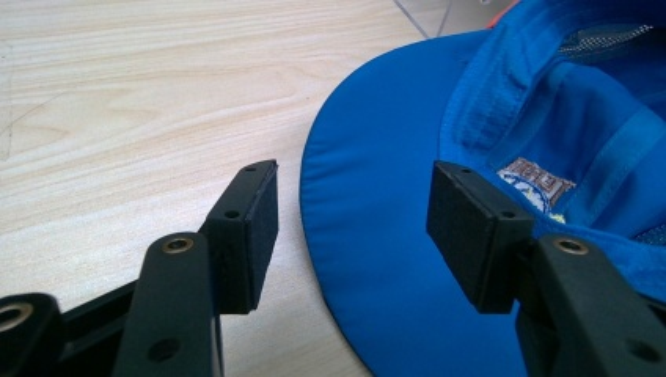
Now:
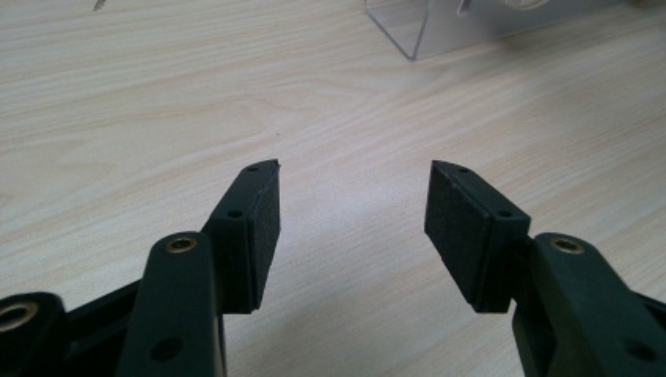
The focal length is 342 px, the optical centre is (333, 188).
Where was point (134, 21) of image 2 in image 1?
out of view
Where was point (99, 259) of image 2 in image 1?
[145, 191]
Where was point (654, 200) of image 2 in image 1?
hidden
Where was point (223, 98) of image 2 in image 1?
[258, 63]
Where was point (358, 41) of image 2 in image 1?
[384, 23]
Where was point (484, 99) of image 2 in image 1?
hidden
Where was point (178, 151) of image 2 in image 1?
[216, 105]
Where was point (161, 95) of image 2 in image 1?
[200, 55]
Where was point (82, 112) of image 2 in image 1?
[129, 65]
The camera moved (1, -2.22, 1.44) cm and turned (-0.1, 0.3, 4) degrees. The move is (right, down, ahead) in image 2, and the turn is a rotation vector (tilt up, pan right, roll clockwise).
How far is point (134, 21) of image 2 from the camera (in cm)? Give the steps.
In image 1: out of view, so can't triangulate
Depth: about 22.2 cm
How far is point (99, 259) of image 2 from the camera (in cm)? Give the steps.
In image 1: (145, 191)
Lens distortion: small
Without the rotation = (145, 191) rotated by (0.1, -0.3, -4) degrees = (143, 204)
Shift in y = 204 - 259 = -55 px
Pixels from centre = 204 - 188 = 16 px
Depth = (focal length * move down - pixels from centre * move ahead) / shift = (342 * (-2.22) - 16 * 1.44) / (-55) = (-759.24 - 23.04) / (-55) = -782.28 / (-55) = 14.2 cm
